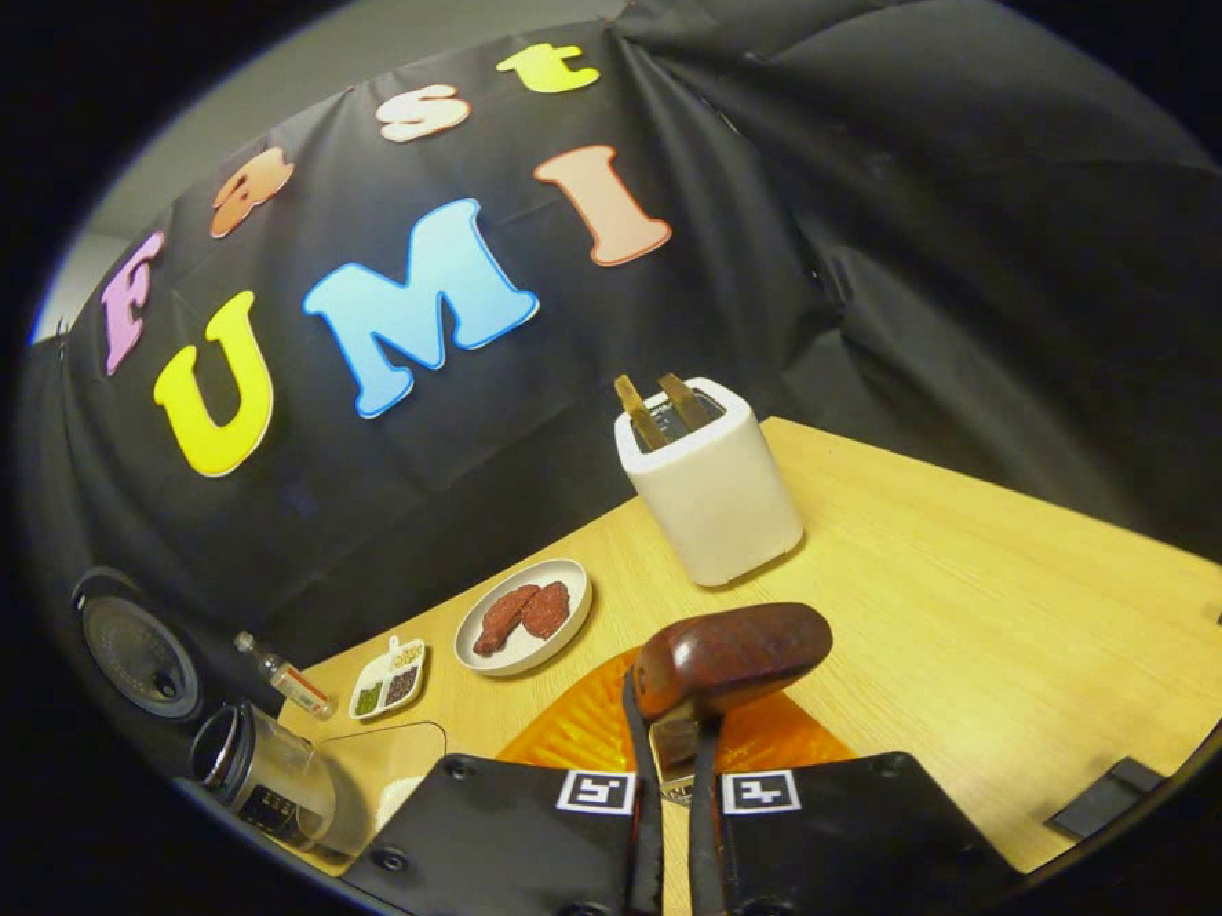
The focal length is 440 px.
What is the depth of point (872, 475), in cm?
45.8
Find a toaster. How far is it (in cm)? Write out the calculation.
Location: (710, 500)
Endpoints: (648, 504), (767, 445)
Size in the image = sqrt((767 - 648)**2 + (504 - 445)**2) = 133 px
True size ~ 11.3 cm
Depth = focal length * true size / size in the image = 440 * 11.3 / 133 = 37.4 cm
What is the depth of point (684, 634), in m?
0.077
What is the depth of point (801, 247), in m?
0.731
